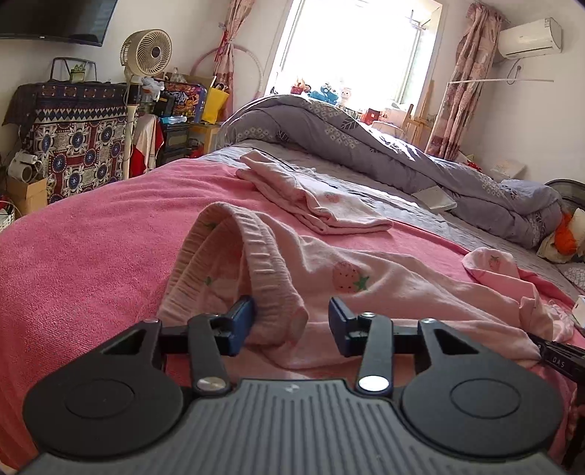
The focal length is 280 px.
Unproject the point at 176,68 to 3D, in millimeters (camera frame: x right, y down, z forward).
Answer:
(-963, -1397, 1843)

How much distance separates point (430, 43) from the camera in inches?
80.17

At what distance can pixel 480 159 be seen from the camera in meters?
2.129

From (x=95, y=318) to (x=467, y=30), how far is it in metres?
3.139

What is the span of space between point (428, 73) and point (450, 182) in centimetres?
180.5

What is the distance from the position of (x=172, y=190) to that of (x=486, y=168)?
2655 millimetres

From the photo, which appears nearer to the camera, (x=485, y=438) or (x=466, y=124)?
(x=485, y=438)

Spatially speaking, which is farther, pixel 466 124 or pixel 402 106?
pixel 402 106

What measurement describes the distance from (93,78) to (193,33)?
4.075 feet

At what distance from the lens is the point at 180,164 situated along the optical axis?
0.450m

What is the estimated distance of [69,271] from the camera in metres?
0.143

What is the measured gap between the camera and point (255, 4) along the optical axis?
6.095ft

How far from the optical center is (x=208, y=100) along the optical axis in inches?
78.80

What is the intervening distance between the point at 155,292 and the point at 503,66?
3221 mm

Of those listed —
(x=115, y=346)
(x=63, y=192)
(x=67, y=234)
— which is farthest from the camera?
(x=63, y=192)

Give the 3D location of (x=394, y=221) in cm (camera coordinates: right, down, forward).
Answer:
(20.7, -3.2, 53.8)

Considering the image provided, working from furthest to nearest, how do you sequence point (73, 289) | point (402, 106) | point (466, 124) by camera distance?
1. point (402, 106)
2. point (466, 124)
3. point (73, 289)

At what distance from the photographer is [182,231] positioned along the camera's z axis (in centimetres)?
25.2

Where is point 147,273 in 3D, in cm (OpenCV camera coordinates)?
(-10.5, 2.6, 18.2)

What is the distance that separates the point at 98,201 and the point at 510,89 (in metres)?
2.975

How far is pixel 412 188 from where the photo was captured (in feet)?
3.375

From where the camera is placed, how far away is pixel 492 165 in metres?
1.955
